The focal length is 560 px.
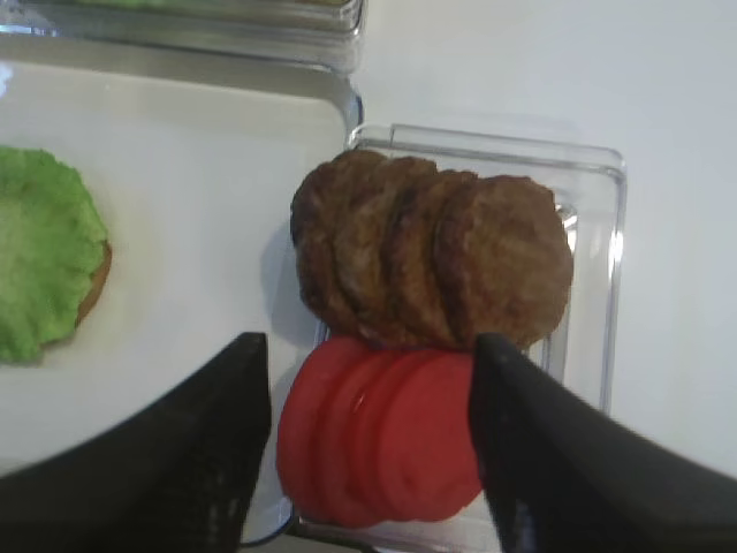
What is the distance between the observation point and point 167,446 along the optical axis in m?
0.073

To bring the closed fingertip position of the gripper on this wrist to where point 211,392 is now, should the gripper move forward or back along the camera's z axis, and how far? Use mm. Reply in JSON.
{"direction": "back", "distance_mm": 33}

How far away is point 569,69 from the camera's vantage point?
328 millimetres

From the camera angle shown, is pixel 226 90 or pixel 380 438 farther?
pixel 226 90

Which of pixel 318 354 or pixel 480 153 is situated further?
pixel 480 153

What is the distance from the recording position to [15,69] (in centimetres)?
34.1

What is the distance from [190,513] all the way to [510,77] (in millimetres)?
308

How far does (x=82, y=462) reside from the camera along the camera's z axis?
0.222ft

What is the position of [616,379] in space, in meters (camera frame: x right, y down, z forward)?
(0.130, 0.064, 0.300)

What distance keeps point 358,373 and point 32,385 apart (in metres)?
0.187

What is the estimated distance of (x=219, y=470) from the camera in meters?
0.088

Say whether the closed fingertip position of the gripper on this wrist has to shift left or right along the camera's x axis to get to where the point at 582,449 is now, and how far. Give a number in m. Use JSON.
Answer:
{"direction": "right", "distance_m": 0.027}

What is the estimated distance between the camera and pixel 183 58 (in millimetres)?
317

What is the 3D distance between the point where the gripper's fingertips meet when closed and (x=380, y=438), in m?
0.130

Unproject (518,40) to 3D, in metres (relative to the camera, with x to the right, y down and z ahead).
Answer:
(0.086, -0.128, 0.332)

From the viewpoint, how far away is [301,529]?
28.3 cm

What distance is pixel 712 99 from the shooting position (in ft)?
1.055

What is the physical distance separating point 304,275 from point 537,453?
0.554ft

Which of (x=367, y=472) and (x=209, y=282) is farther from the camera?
(x=209, y=282)

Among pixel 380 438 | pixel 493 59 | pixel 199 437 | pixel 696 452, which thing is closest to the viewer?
pixel 199 437

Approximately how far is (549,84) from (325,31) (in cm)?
13.3

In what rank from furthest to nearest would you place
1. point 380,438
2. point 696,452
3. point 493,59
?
1. point 493,59
2. point 696,452
3. point 380,438

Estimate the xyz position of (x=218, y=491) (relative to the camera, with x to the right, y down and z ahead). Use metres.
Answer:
(-0.024, 0.036, 0.088)

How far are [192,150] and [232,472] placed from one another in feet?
0.865

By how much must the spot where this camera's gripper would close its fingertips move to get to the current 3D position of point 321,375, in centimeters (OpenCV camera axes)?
(-2.1, 2.6, 12.5)

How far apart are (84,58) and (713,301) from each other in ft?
1.237

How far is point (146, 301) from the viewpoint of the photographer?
0.312 m
